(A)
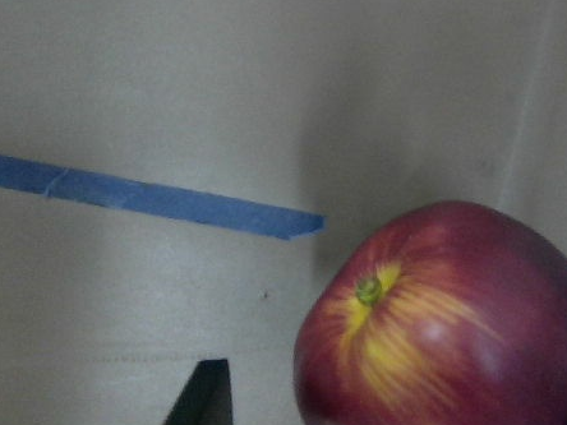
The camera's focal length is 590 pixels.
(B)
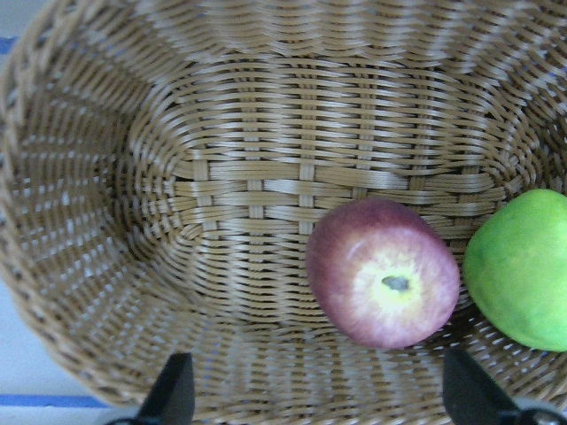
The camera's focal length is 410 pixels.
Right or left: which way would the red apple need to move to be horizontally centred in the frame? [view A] Left.
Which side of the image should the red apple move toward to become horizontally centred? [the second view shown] Left.
